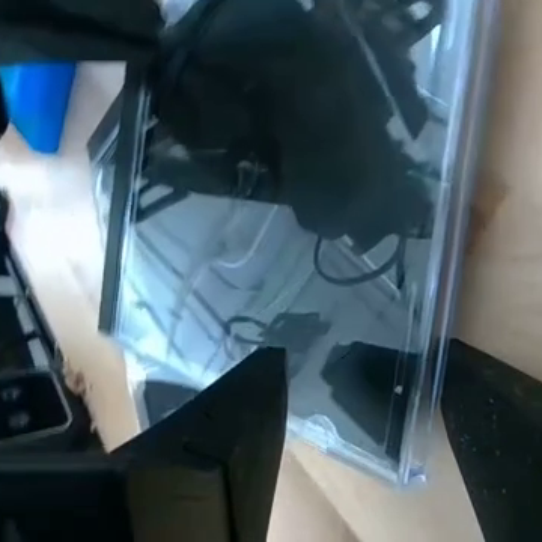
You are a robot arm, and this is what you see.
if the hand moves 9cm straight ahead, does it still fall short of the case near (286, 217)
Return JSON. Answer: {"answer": false}
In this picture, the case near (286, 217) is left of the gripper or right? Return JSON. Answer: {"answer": "left"}
